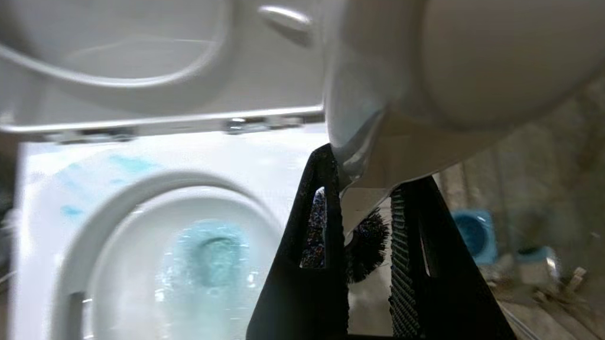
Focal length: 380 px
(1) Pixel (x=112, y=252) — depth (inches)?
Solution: 21.4 in
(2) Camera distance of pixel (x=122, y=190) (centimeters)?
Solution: 49.0 cm
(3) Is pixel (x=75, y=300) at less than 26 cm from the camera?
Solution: no
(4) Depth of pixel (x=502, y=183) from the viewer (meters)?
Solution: 0.870 m
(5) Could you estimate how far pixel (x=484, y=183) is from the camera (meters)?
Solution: 0.864 m
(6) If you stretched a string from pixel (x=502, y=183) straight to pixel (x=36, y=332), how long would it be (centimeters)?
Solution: 89.5 cm
